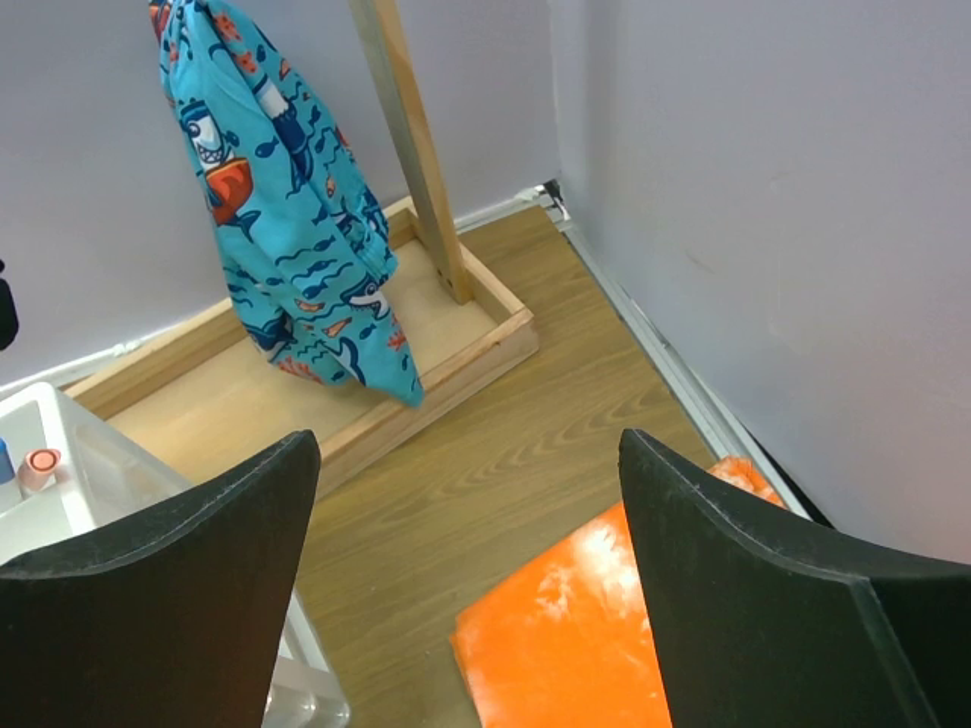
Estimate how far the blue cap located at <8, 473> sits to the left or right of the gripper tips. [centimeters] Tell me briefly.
My estimate is 20.1 centimetres left.
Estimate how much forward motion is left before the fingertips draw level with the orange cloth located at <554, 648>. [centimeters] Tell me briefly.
About 3.4 centimetres, forward only.
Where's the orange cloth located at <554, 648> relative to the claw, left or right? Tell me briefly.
Looks like right.
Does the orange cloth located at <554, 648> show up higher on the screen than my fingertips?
No.
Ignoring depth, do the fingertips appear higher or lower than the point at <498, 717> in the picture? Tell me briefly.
In the picture, the fingertips appear higher than the point at <498, 717>.
